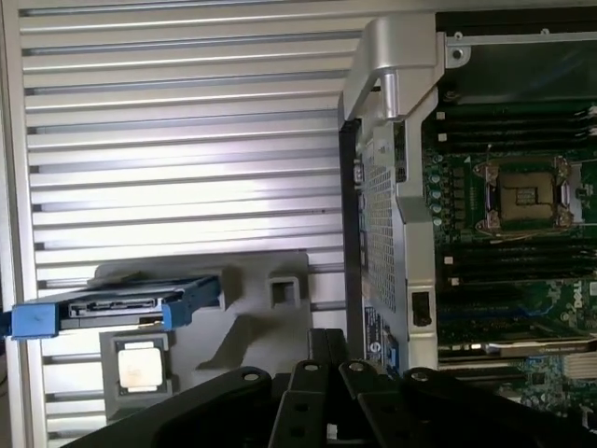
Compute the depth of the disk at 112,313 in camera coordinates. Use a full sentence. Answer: The estimated depth of the disk at 112,313 from the camera is 8.8 inches.
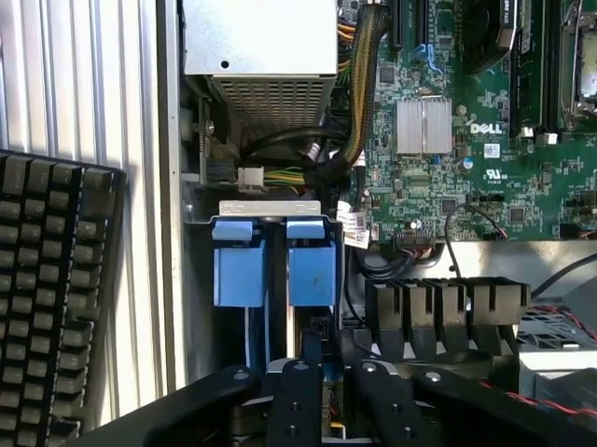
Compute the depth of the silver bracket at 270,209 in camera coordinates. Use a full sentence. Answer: The estimated depth of the silver bracket at 270,209 from the camera is 6.4 inches.
